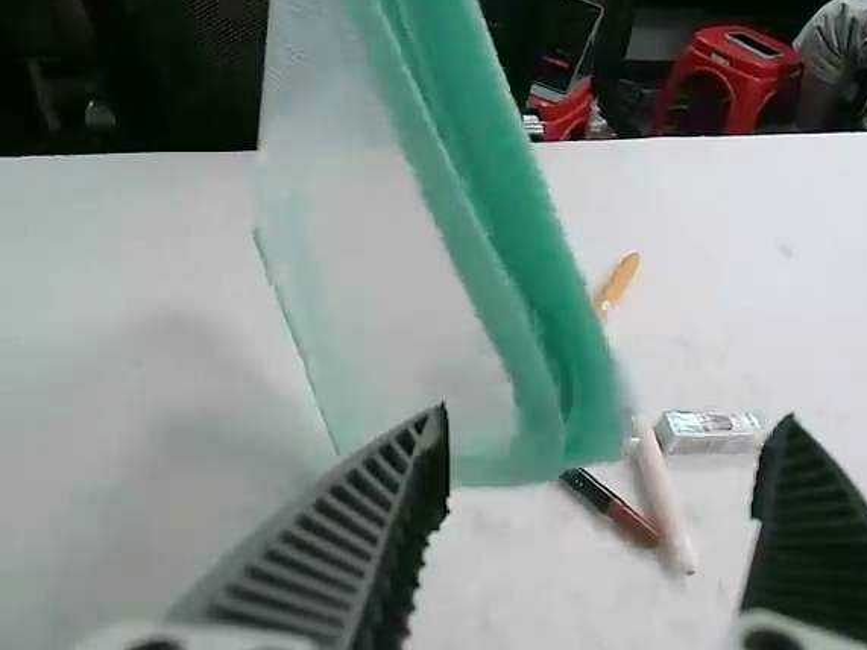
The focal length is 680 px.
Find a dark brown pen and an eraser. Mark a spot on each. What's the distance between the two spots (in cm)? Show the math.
Dark brown pen: pixel (599, 497), depth ≈ 31.8 cm
Eraser: pixel (684, 433), depth ≈ 34.9 cm
Gap in the image plane ≈ 5.3 cm
Depth gap = 34.9 - 31.8 = 3.1 cm
Total distance = √(gap in the image plane² + depth gap²) = √(5.3² + 3.1²) = 6.1 cm
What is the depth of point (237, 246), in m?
0.413
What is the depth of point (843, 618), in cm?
8.2
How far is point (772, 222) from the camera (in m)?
0.554
